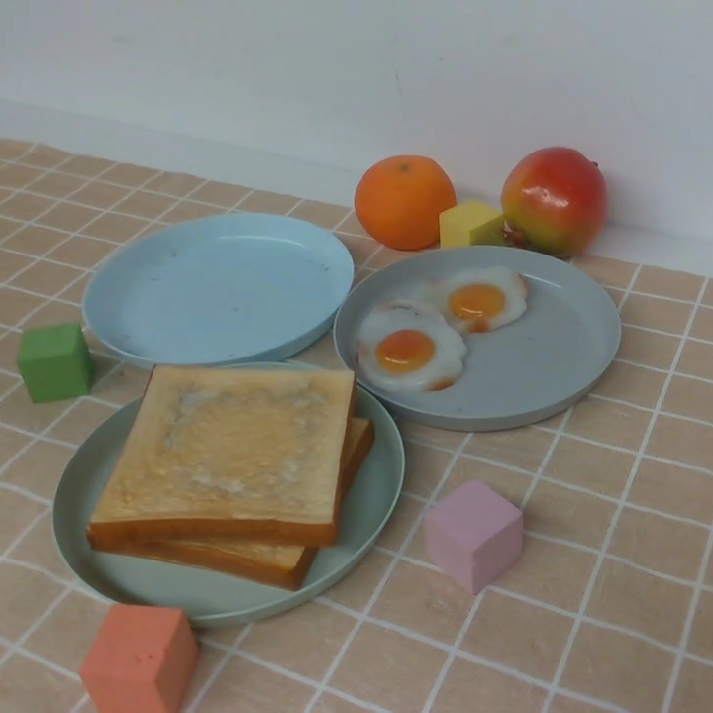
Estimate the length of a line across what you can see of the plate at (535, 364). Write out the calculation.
Physical size ≈ 18.3 cm
Opposite edges: (334, 338), (620, 338)
Apparent size = 620 − 334 = 286 px
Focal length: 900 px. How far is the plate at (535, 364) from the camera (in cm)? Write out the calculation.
Distance = focal length × physical size ÷ apparent size = 900 × 18.3 ÷ 286 = 57.6 cm
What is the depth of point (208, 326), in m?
0.620
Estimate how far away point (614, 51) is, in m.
0.623
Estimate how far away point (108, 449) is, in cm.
51.9
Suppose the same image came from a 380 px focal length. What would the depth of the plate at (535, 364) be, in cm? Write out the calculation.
Distance = focal length × physical size ÷ apparent size = 380 × 18.3 ÷ 286 = 24.3 cm
